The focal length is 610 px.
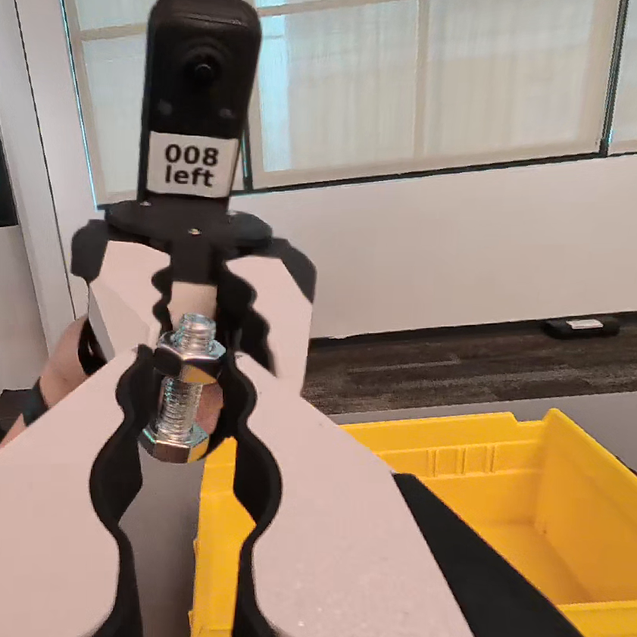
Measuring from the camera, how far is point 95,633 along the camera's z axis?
61mm

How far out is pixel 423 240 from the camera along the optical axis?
119.19 inches

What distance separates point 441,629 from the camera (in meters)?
0.070

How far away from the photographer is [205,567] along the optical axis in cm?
41.5

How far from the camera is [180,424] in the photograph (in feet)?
0.501

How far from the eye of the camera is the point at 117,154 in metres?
2.783

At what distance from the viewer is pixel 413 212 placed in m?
2.984
